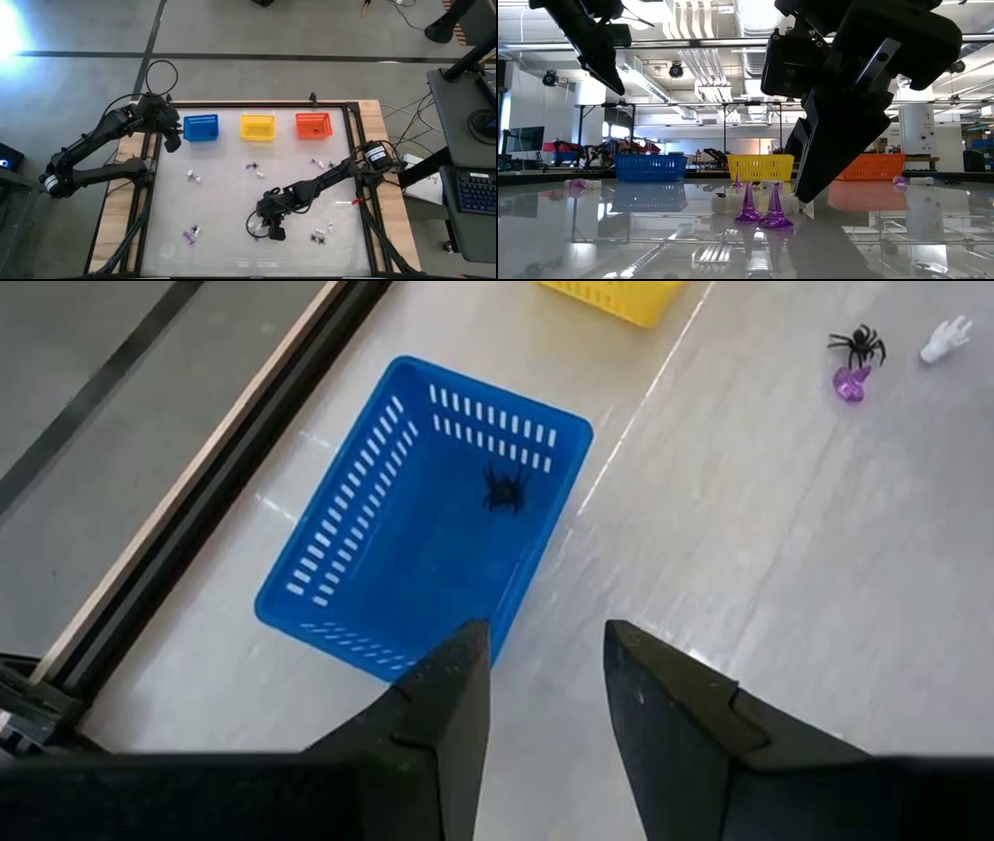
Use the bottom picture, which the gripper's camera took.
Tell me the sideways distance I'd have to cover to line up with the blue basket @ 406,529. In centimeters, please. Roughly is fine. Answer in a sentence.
The arm's lateral step to align the jaws with the blue basket @ 406,529 is 6 cm to the left.
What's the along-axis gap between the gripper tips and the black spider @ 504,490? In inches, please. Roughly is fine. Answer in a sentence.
In the gripper's forward direction, the gap from the tips to the black spider @ 504,490 measures 8 in.
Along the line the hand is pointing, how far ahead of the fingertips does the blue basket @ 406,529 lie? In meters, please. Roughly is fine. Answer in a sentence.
The forward offset of the blue basket @ 406,529 from the gripper's fingertips along the gripper's pointing direction is 0.20 m.
